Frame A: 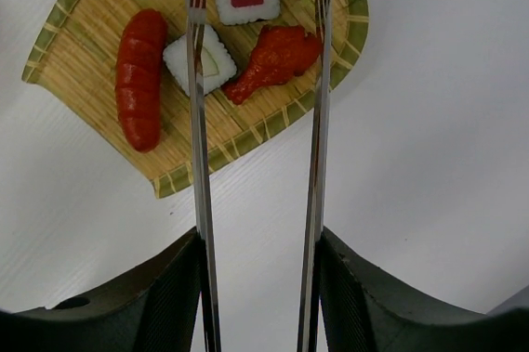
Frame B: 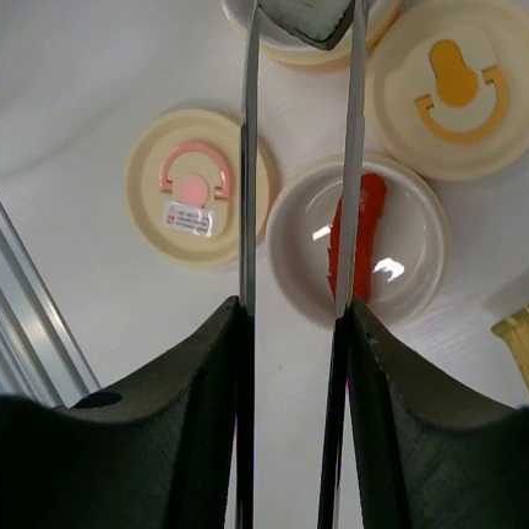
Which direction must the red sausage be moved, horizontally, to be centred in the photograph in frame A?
right
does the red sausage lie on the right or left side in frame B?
right
